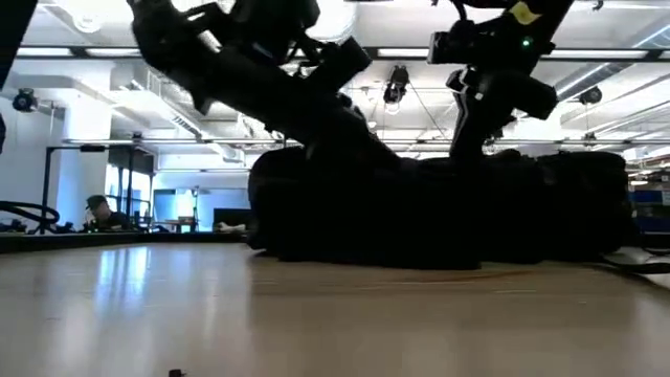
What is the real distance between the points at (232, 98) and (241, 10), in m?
0.082
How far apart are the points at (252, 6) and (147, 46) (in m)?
0.105
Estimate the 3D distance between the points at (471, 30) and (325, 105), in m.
0.157
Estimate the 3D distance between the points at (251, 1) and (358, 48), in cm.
10.7
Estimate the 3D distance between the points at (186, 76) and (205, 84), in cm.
4.1
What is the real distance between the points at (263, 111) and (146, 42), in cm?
12.0
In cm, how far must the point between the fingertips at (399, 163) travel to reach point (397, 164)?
1.0
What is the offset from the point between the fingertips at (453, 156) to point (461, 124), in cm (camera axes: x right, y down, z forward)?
0.2, -3.5, -1.7
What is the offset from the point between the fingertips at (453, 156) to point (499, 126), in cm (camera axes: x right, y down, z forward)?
3.7, -2.9, -3.7
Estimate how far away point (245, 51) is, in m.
0.313
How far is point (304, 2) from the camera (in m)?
0.324
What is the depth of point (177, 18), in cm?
30.7
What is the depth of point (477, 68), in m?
0.347
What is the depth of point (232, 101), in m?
0.320
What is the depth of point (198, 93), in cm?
31.0
